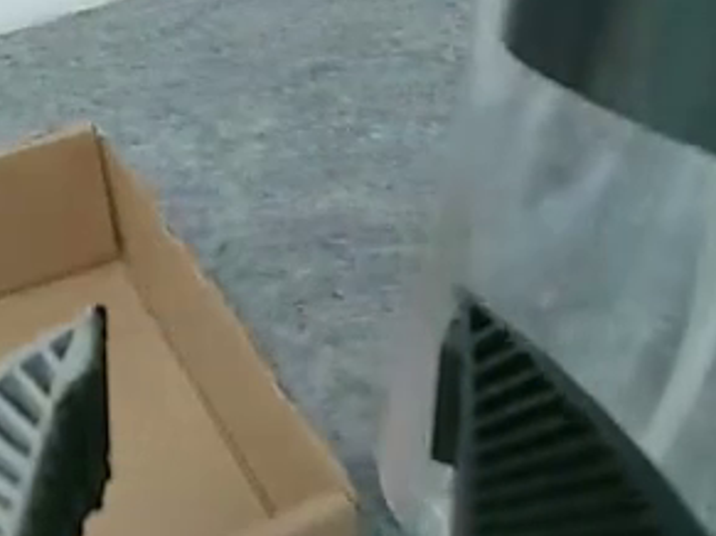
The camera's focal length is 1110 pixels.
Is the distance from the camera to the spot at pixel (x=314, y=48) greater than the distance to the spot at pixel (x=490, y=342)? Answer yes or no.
Yes.

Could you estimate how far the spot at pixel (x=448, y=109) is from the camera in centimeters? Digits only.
45.1

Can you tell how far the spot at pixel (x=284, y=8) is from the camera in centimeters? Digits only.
51.6

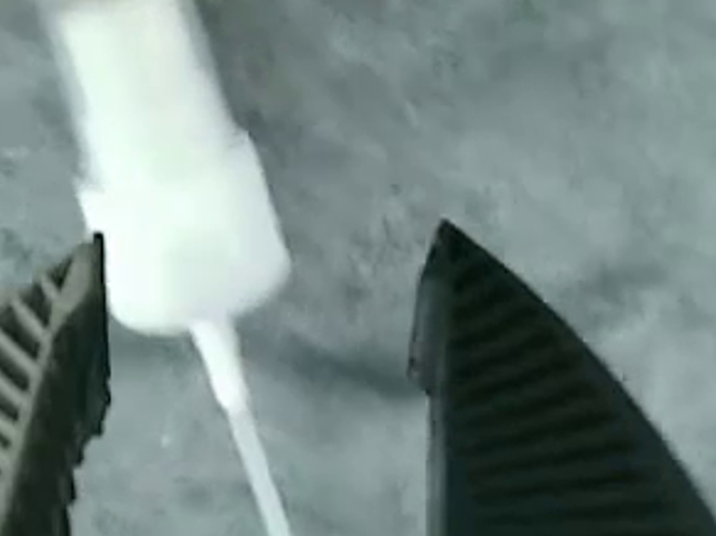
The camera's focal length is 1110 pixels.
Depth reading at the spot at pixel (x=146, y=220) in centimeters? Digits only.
13.2

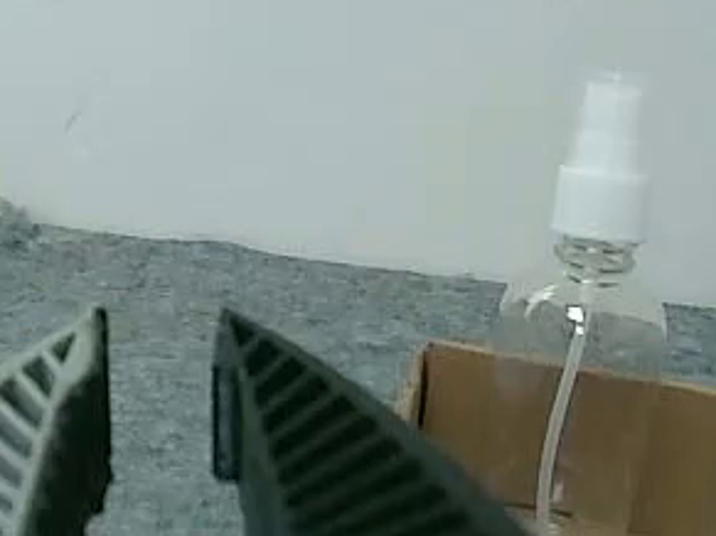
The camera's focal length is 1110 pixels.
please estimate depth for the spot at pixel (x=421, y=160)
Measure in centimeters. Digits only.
48.4

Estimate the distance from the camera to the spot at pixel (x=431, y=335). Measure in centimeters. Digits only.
45.7

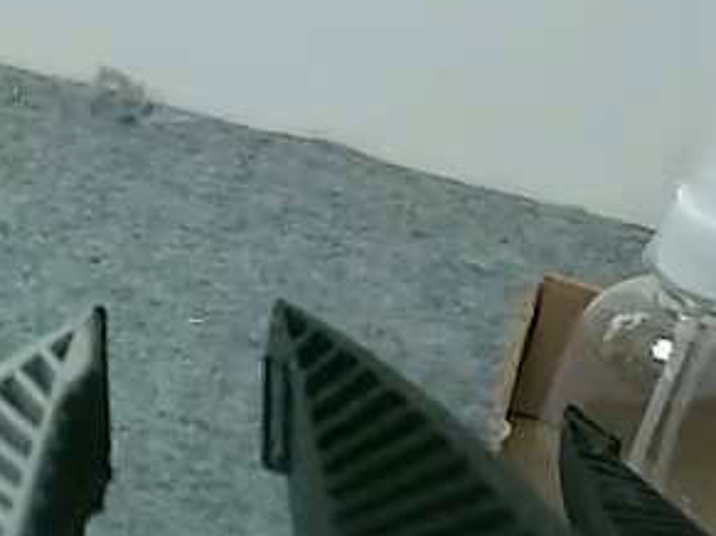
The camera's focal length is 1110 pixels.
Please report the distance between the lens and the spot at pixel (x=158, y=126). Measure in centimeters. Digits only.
49.2

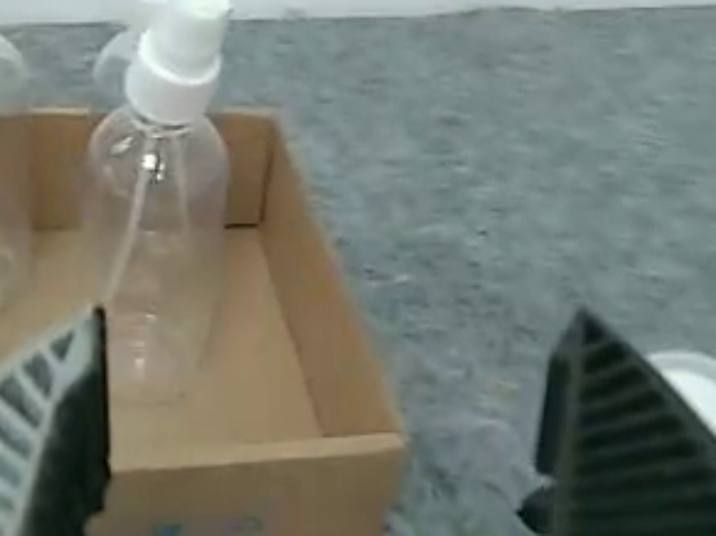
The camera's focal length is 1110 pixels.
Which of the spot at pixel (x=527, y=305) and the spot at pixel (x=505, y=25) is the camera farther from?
spot at pixel (x=505, y=25)

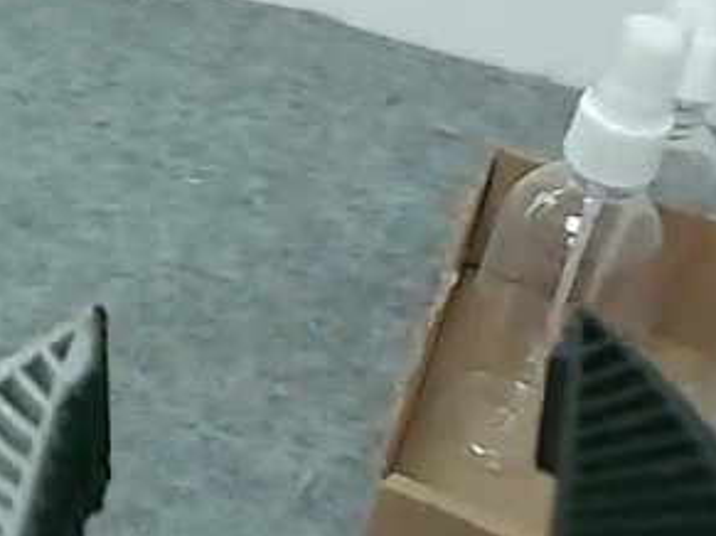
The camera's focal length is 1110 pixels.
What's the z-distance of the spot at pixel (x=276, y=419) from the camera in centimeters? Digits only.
34.8

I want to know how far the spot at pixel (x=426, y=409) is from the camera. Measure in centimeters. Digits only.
36.0

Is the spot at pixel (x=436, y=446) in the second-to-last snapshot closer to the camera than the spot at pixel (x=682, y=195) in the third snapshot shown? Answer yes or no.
Yes.

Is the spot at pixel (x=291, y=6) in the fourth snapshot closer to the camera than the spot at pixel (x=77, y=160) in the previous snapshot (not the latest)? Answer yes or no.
No.

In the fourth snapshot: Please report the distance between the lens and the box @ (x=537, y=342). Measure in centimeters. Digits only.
35.3

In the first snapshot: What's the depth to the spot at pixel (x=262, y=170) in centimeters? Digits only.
41.9

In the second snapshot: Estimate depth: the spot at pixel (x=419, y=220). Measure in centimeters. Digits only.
15.6

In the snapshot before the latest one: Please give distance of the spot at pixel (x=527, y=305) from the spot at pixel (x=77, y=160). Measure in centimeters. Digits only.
17.6

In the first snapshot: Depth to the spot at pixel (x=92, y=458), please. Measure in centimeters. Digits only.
11.8

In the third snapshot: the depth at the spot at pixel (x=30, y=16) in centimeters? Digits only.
46.6

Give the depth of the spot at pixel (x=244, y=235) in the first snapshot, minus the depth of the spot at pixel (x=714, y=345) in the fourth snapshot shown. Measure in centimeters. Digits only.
14.0

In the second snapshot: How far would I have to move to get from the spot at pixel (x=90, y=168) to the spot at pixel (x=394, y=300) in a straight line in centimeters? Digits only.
4.8

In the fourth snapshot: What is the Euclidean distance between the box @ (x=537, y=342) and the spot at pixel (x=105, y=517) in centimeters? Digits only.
14.0

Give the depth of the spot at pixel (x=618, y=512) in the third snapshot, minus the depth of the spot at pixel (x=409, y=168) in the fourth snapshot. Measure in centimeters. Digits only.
-17.5

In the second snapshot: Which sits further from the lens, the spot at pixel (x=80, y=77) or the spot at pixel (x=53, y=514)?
spot at pixel (x=80, y=77)

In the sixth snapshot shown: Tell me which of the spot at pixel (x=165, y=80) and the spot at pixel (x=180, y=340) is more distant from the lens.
spot at pixel (x=165, y=80)

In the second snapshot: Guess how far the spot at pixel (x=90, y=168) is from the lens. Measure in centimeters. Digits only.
13.8

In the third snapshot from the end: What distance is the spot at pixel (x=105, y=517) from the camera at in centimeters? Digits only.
30.4

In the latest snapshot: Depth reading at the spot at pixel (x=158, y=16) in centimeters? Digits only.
50.9

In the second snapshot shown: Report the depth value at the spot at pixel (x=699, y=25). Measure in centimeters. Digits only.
15.3

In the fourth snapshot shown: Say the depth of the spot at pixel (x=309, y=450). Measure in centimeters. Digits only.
11.0

